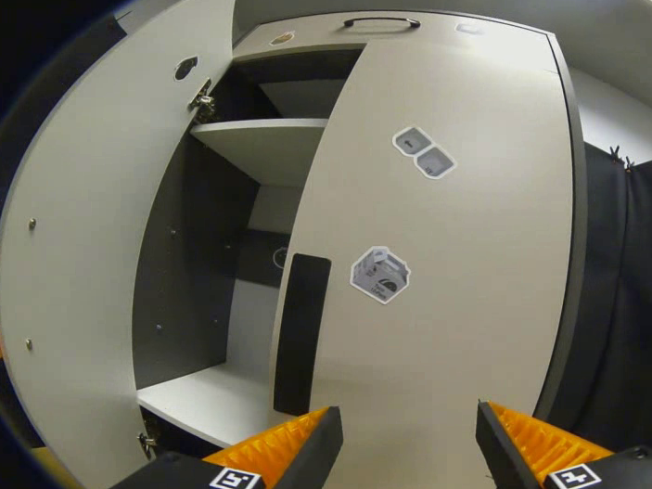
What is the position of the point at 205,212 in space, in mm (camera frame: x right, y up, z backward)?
(-209, 66, -475)

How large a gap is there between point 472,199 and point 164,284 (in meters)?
0.425

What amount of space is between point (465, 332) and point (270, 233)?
1.492 ft

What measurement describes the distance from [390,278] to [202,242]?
1.225 ft

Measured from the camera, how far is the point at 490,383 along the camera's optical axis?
0.186 m

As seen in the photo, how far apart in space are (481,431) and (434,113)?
286 millimetres

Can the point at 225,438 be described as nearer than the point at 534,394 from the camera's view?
No

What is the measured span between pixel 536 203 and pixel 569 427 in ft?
3.336

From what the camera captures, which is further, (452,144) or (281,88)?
(281,88)

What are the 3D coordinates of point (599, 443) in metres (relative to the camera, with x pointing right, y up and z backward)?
(0.816, -0.717, -0.410)

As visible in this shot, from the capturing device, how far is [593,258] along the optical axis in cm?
66.7

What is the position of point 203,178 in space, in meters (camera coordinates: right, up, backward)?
(-0.206, 0.124, -0.449)

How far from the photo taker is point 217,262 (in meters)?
0.530

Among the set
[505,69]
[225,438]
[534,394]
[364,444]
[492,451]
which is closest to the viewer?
[492,451]

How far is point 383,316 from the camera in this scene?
219mm

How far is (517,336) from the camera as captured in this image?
0.188 metres

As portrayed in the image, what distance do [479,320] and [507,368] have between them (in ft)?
0.181

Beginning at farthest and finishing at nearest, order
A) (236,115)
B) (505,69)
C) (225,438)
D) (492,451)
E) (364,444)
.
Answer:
(236,115) → (225,438) → (505,69) → (364,444) → (492,451)

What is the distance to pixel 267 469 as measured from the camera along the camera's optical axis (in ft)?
0.255

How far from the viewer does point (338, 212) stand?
0.800ft

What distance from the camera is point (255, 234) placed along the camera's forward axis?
1.948 ft

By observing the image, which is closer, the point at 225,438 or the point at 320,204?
the point at 320,204

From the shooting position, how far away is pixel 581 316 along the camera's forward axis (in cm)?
64.0
